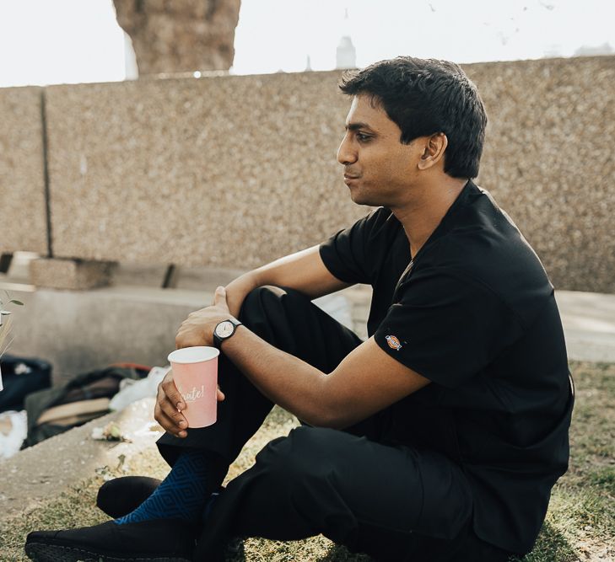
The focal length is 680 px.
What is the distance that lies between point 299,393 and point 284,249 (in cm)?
243

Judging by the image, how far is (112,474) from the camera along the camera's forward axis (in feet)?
8.39

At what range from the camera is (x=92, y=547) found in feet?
5.80

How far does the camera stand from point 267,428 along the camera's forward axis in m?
2.99

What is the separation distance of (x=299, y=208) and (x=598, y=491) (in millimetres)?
2357

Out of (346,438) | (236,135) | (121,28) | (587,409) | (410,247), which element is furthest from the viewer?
(121,28)

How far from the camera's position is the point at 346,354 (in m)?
2.25

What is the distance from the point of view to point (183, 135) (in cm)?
430

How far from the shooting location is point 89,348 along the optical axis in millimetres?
4719

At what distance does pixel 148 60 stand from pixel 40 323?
318 centimetres

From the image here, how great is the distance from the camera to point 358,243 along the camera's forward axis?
2.29 m

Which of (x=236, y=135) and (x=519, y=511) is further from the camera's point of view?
(x=236, y=135)

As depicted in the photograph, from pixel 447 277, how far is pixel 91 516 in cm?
144

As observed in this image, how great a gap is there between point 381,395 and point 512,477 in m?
0.39

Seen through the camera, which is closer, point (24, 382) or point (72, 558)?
point (72, 558)

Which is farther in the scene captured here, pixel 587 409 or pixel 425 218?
pixel 587 409

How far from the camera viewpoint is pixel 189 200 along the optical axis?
4.37 meters

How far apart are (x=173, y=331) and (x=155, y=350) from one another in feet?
0.69

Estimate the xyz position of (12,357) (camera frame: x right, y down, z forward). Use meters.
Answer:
(-1.89, 0.49, 4.36)

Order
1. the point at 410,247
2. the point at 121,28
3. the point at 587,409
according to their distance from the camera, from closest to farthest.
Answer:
the point at 410,247 → the point at 587,409 → the point at 121,28

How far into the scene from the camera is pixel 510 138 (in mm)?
3674

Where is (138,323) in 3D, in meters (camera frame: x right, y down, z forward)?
(-1.12, 0.28, 4.52)

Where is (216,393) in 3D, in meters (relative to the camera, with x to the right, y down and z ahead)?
(-0.25, 0.31, 1.87)
